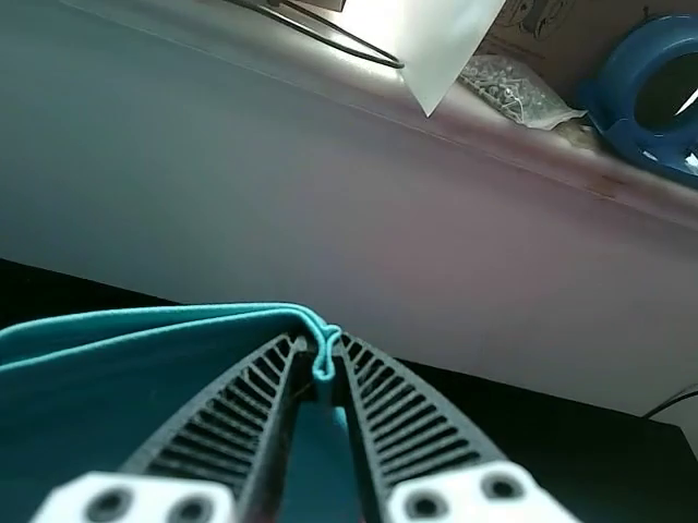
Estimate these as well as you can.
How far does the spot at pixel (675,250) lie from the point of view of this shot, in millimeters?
382 mm.
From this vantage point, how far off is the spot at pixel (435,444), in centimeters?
9 cm.
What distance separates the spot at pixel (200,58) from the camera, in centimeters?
29 cm.
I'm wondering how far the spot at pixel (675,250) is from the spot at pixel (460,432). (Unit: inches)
15 in.
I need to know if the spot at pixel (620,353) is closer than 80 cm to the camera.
Yes.
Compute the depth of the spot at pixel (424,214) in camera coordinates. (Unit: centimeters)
37 cm.
